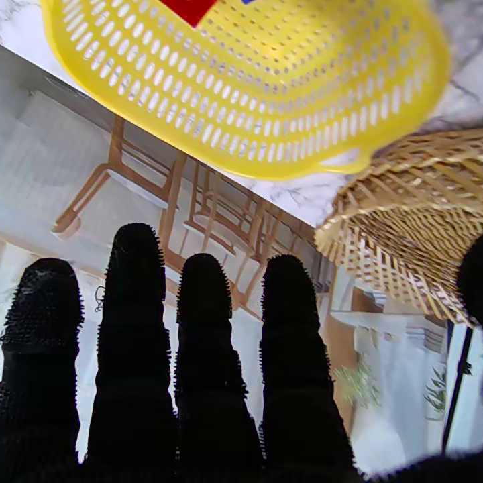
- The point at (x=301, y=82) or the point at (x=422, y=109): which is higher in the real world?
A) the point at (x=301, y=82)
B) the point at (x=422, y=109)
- B
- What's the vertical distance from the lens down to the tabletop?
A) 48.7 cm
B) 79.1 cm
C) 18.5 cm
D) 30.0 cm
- C
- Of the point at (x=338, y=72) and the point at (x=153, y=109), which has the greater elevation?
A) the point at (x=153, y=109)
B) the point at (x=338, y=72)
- A
